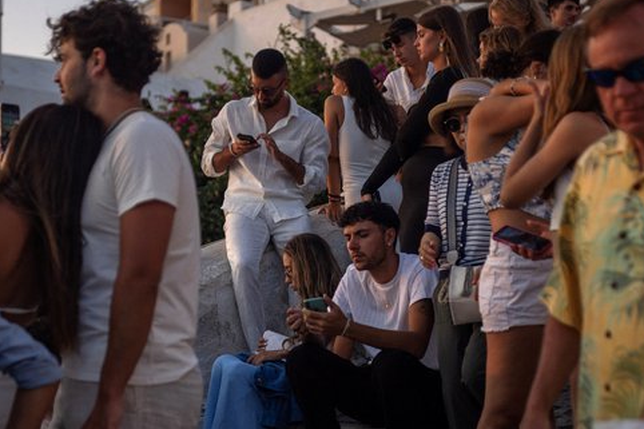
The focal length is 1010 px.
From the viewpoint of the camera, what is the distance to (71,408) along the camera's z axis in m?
3.09

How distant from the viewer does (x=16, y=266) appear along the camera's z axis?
3.11m

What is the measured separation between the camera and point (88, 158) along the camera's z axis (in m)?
3.13

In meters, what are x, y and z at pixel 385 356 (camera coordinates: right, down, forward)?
(0.33, 0.73, 5.17)

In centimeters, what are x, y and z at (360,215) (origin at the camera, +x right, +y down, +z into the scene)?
(21, 1, 554)

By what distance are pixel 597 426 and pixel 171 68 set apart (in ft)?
120

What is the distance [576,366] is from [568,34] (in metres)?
1.02

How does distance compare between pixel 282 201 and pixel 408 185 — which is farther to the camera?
pixel 282 201

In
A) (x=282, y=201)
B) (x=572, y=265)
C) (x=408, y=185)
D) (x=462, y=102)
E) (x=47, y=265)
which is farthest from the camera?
(x=282, y=201)

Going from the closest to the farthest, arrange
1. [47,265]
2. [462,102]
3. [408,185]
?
[47,265], [462,102], [408,185]

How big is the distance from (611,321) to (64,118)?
5.85 ft

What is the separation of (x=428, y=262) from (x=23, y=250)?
220 cm

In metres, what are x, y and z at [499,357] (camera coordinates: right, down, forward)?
(0.67, 0.54, 3.81)

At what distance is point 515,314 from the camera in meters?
3.75

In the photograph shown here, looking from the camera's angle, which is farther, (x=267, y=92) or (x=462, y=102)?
(x=267, y=92)

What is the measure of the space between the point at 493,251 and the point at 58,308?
1.72 metres

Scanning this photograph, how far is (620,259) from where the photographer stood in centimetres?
232

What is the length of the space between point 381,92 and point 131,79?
4.23m

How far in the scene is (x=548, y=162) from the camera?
129 inches

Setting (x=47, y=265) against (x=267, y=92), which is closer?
(x=47, y=265)

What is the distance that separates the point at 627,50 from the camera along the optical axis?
2388 millimetres

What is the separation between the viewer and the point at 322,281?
19.6 feet

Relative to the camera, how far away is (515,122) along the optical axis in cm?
406
